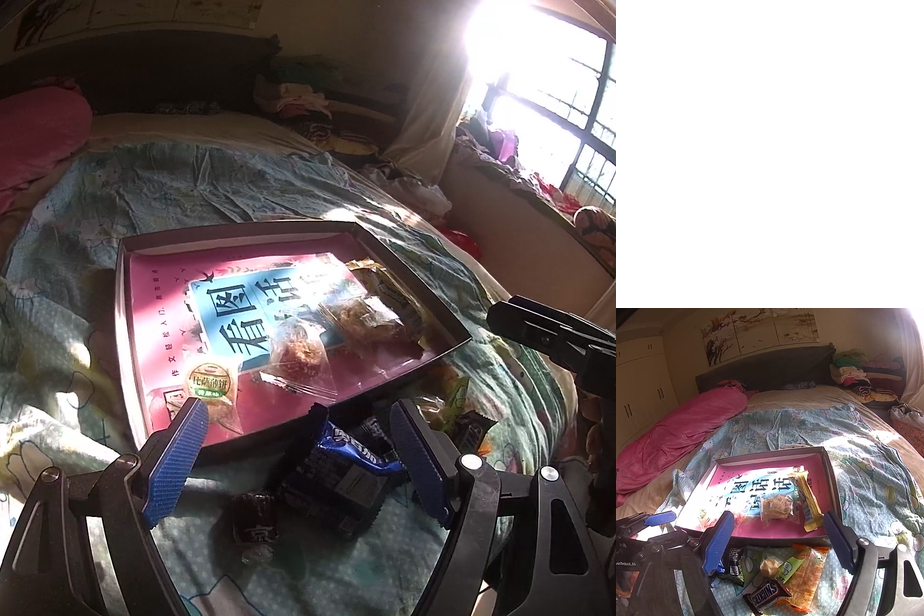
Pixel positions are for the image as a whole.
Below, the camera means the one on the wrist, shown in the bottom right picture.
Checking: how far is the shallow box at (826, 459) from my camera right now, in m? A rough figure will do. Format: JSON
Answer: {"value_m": 0.31}
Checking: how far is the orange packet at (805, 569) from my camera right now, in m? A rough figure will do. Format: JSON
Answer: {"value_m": 0.14}
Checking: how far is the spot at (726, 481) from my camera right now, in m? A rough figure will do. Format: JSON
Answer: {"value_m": 0.36}
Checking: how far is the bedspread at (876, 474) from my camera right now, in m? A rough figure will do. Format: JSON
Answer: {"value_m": 0.24}
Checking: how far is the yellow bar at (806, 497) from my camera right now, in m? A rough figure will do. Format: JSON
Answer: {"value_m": 0.22}
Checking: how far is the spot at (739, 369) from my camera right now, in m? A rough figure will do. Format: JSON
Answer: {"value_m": 1.85}
